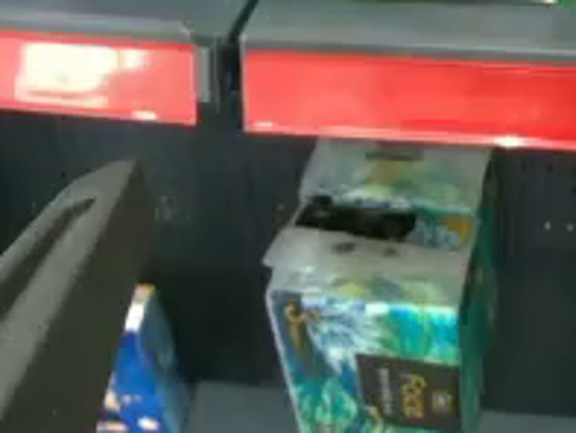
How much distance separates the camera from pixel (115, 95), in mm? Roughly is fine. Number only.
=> 514
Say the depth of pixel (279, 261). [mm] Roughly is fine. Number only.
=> 656
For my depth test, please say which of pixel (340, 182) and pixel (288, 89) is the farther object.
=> pixel (340, 182)
